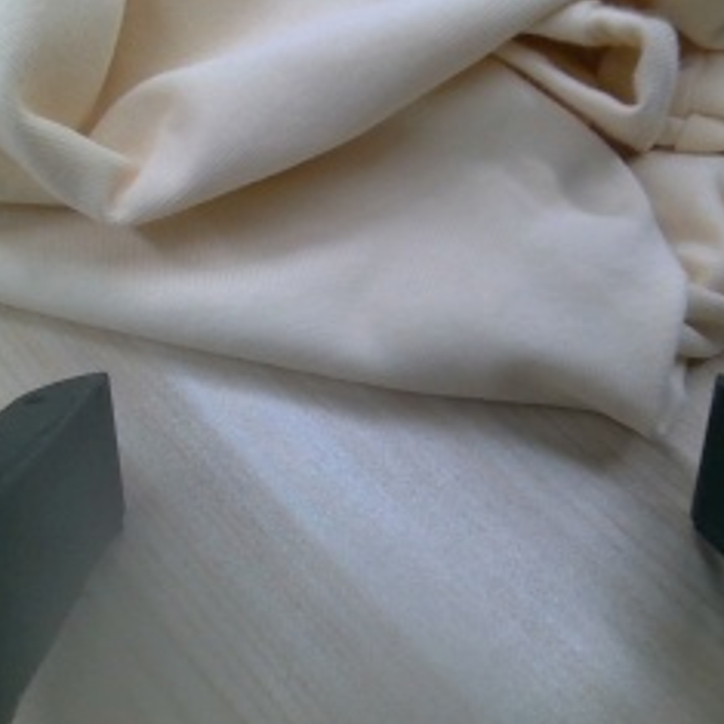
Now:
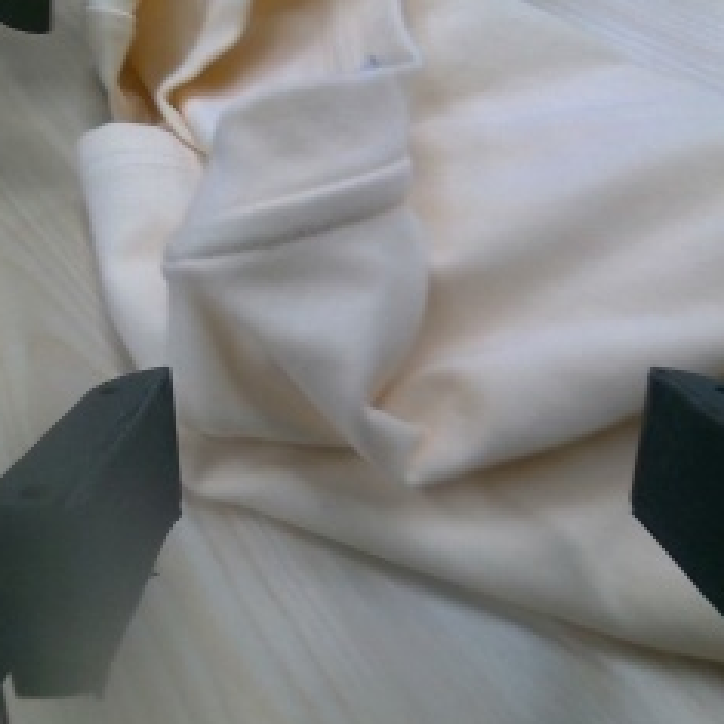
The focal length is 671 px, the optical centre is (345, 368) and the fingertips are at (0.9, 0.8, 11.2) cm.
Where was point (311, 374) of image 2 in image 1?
out of view
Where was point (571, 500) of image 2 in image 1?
[323, 235]
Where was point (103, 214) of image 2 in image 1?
out of view
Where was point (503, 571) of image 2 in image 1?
[248, 326]
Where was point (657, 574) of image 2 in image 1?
[417, 308]
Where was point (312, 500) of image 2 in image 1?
[17, 268]
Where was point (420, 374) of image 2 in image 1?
[132, 94]
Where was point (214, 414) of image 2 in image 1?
out of view
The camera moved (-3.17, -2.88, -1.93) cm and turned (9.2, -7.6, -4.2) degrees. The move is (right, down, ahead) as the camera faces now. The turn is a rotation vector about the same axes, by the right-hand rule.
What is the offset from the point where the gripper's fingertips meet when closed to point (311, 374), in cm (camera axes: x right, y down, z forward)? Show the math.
In image 1: out of view, so can't triangulate
Depth by eye: about 12.0 cm
Right of the camera = (x - centre x) * depth / focal length = (311 - 345) * 12.0 / 671 = -0.6 cm
Down from the camera = (y - centre y) * depth / focal length = (374 - 368) * 12.0 / 671 = 0.1 cm
From the fingertips = (right, down, depth) - fingertips = (-0.6, 0.1, 12.0) - (0.9, 0.8, 11.2) = (-1.5, -0.7, 0.8) cm
Would closing now pinch that exact spot? maybe
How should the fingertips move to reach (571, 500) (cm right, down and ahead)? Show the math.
In image 1: (323, 235)
Lens distortion: small
Corrected for the turn = (323, 235) rotated by (-9.2, 7.6, 4.2) degrees = (418, 346)
Disparity in y = 346 - 500 = -154 px
Pixels from centre = 346 - 368 = -22 px
Depth = (focal length * move down - pixels from centre * move ahead) / disparity = (671 * (-2.88) - (-22) * (-1.93)) / (-154) = (-1932.48 - 42.46) / (-154) = -1974.94 / (-154) = 12.8 cm
Right of the camera = (x - centre x) * depth / focal length = (571 - 345) * 12.8 / 671 = 4.3 cm
Down from the camera = (y - centre y) * depth / focal length = (500 - 368) * 12.8 / 671 = 2.5 cm
From the fingertips = (right, down, depth) - fingertips = (4.3, 2.5, 12.8) - (0.9, 0.8, 11.2) = (3.4, 1.7, 1.6) cm
Would closing now pinch that exact spot? no
